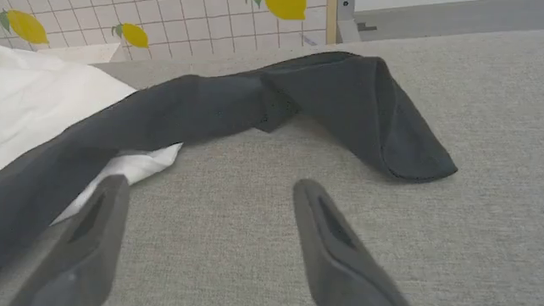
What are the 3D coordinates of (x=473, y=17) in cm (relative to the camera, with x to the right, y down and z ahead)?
(42.6, -29.3, 98.3)

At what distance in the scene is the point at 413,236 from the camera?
21.7 cm

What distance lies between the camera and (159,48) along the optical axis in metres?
0.85

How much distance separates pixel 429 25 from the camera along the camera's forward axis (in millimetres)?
996

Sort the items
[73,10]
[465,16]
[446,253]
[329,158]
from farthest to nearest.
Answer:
[465,16] → [73,10] → [329,158] → [446,253]

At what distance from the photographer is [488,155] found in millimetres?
262

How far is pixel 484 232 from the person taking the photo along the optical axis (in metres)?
0.22

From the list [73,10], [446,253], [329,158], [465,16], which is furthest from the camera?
[465,16]

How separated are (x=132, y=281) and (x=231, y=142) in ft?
0.36

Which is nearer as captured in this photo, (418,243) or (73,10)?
(418,243)

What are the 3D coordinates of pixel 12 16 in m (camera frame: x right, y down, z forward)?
(-0.554, -0.295, 0.804)

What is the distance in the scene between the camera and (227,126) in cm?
28.0

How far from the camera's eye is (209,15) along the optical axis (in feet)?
2.63

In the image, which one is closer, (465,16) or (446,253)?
(446,253)

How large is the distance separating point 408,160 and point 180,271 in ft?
0.45

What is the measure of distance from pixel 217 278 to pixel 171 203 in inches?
2.21

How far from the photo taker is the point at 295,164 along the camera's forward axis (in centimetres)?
25.5

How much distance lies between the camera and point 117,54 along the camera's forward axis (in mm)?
832

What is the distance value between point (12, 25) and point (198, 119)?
796 millimetres

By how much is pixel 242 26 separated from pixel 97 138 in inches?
24.56

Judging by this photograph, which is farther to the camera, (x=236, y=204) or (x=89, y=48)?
(x=89, y=48)

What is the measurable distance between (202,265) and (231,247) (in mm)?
17

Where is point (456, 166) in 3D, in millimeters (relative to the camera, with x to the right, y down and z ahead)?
(101, 8, 255)
